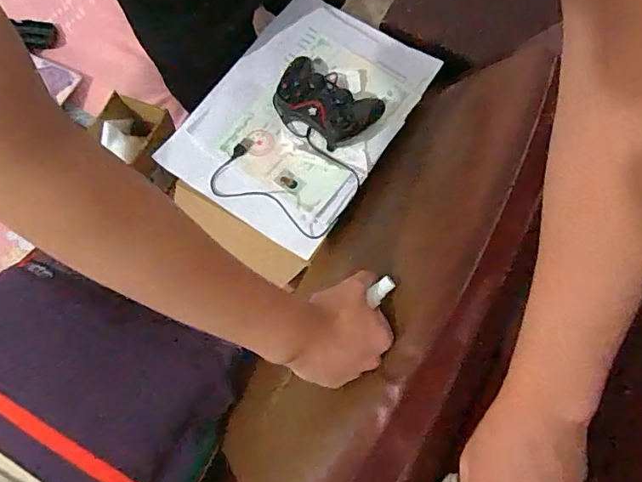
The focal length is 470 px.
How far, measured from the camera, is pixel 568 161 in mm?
281

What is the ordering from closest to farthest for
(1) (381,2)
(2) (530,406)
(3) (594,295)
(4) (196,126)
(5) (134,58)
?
1. (3) (594,295)
2. (2) (530,406)
3. (4) (196,126)
4. (5) (134,58)
5. (1) (381,2)

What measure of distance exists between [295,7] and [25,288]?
0.598 m

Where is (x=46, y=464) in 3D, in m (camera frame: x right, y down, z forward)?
(-0.314, 0.256, 0.545)

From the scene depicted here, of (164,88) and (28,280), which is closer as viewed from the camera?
(28,280)

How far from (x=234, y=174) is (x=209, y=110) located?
10.7 cm

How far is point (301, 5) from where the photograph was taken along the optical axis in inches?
29.66

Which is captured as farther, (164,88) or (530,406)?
(164,88)

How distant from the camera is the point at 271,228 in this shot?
0.649m

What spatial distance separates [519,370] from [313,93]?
465mm

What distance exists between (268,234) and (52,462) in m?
0.368

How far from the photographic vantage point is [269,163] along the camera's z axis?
67.3 centimetres

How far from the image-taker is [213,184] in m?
0.660

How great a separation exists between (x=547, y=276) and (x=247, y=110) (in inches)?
20.03

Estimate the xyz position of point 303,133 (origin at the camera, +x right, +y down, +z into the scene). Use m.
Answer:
(-0.025, -0.156, 0.686)

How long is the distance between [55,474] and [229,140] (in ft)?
1.526

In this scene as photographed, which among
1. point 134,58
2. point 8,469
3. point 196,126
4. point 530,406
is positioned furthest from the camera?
point 134,58

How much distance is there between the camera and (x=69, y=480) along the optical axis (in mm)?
543

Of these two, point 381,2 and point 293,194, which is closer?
point 293,194

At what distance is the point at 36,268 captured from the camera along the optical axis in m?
0.738

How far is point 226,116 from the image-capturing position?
689 millimetres

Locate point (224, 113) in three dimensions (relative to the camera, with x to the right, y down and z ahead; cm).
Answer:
(-14.1, -18.6, 69.0)

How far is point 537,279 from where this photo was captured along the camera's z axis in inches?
12.54
